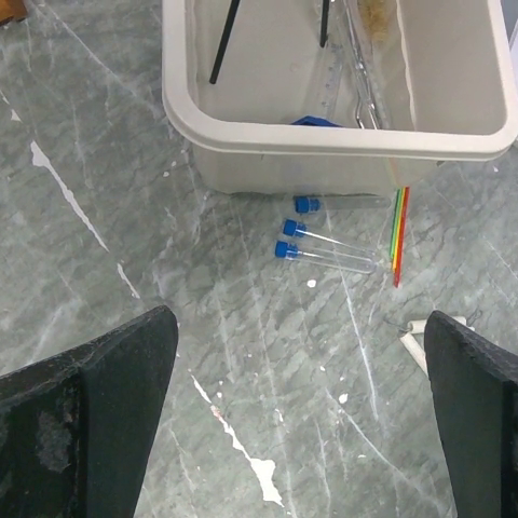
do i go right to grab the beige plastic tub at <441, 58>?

Yes

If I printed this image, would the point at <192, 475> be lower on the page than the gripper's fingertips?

Yes

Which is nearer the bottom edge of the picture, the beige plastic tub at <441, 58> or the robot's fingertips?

The robot's fingertips

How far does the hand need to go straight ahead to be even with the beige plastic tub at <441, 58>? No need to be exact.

11 inches

